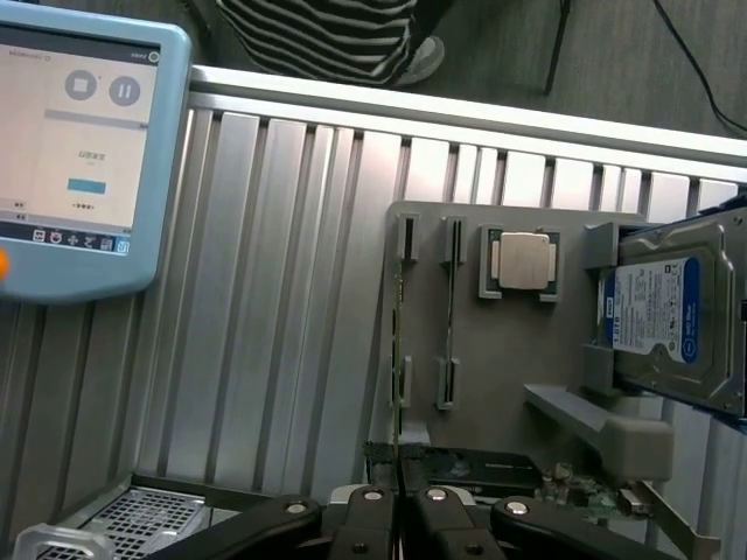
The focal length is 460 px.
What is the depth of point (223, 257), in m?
0.377
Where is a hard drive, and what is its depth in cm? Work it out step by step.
Pixel: (672, 302)
Opposite edges: (670, 397), (674, 223)
Size in pixels = √((674 - 670)² + (397 - 223)²) = 174 px
Actual size ≈ 10.2 cm
Depth = focal length × actual size / size in pixels = 460 × 10.2 / 174 = 27.0 cm
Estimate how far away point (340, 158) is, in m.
0.380
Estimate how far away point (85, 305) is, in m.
0.375
